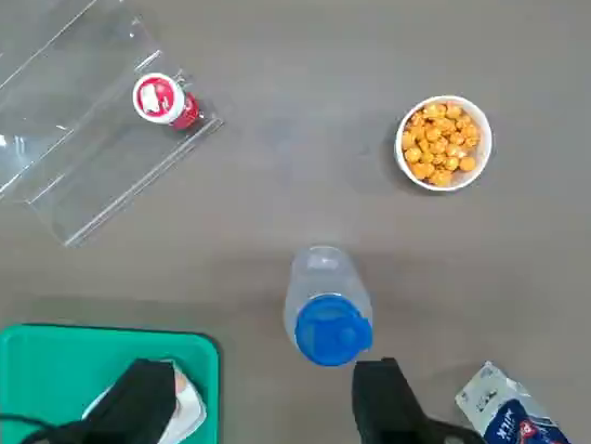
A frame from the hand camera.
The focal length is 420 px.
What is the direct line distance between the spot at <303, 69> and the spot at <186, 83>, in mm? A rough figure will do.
162 mm.
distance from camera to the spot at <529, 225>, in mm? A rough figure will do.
590 mm.
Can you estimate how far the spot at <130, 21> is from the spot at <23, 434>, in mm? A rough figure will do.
650 mm.
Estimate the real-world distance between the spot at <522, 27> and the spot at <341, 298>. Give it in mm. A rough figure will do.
455 mm.
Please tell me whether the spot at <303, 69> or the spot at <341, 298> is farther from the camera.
The spot at <303, 69>.
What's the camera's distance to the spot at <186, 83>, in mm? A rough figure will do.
582 mm.
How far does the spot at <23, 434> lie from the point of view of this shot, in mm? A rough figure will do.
646 mm.
